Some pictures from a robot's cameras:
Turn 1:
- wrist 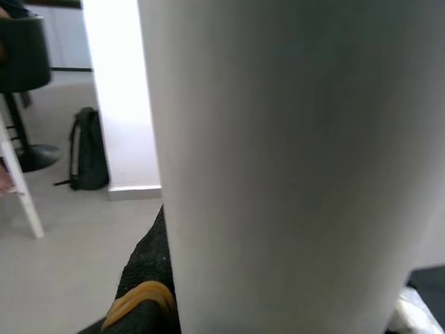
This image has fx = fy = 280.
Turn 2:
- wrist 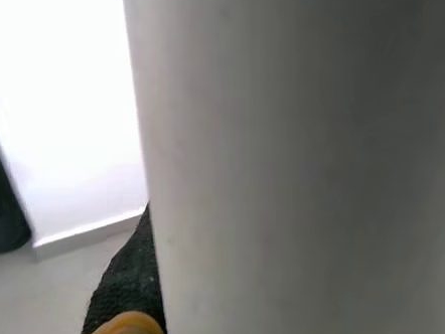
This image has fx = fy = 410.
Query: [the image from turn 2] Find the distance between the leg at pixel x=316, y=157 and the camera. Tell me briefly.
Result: Looks like 5.2 centimetres.
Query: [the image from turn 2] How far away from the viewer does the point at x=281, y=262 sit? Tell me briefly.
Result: I'd estimate 5.5 centimetres.
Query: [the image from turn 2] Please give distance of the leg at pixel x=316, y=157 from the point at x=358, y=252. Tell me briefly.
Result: Approximately 1.4 centimetres.
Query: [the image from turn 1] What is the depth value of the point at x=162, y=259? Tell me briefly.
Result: The point at x=162, y=259 sits about 7.1 centimetres away.
